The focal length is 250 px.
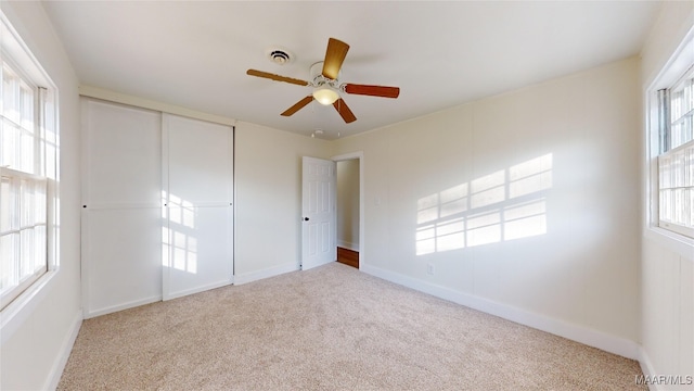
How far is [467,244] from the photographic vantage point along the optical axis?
2832mm

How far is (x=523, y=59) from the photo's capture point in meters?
1.92

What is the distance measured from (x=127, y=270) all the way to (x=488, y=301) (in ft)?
13.1

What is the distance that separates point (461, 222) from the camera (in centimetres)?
289

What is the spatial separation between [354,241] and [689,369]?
4.74 m

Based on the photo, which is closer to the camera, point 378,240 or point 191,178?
point 191,178

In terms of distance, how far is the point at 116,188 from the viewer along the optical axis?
2.67 metres

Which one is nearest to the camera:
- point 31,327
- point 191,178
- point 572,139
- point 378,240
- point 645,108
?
point 31,327

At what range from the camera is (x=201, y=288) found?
321cm

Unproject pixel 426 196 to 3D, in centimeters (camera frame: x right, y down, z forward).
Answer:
(105, 1, 323)

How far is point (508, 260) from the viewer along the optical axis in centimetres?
253

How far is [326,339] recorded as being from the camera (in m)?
2.16

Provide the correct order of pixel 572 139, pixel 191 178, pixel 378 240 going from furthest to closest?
pixel 378 240, pixel 191 178, pixel 572 139

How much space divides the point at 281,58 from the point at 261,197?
92.9 inches

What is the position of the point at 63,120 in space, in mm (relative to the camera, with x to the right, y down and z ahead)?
(-2180, -579, 1886)

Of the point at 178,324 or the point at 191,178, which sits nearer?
the point at 178,324

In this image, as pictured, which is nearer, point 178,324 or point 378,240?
point 178,324

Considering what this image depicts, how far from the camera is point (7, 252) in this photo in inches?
48.8

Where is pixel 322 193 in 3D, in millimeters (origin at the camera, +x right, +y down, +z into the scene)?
(-443, -30, 4453)

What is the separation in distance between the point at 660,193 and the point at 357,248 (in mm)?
4546

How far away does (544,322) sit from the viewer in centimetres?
229

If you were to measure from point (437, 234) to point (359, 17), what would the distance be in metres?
2.50

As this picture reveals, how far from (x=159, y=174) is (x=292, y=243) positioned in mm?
2063
